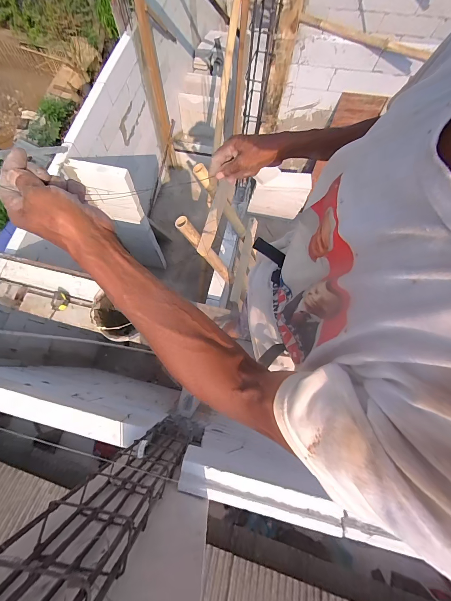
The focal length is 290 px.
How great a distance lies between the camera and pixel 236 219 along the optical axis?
1529 mm

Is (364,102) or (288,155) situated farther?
(364,102)

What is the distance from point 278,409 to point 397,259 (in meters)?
0.153

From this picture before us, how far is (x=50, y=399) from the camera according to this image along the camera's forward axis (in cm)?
106.0

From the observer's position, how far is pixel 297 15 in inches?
65.86

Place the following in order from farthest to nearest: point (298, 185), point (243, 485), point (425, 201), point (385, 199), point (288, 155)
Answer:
point (298, 185), point (243, 485), point (288, 155), point (385, 199), point (425, 201)

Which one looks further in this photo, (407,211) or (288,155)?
(288,155)

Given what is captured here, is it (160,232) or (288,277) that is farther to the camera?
(160,232)

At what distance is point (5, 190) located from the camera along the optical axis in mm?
299

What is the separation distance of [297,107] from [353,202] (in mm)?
2605

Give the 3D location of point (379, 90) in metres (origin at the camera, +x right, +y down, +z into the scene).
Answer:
(1.131, -1.554, 2.080)

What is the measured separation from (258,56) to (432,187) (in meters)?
1.033

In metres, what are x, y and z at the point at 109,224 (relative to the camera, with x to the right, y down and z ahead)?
(-0.134, -0.089, 0.316)

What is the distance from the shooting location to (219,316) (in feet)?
4.671

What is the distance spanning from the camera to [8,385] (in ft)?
3.547

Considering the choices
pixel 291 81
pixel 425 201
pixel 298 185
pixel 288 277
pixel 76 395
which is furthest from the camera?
pixel 298 185

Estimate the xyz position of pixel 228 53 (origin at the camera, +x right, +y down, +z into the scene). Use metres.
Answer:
(0.018, -1.652, 1.766)

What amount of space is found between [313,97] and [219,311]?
1.978m

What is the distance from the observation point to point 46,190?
27.4cm

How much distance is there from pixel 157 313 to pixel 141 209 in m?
1.954

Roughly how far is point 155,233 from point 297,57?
1.753 m

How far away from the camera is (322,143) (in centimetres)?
47.9

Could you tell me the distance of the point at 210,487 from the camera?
84.5 cm
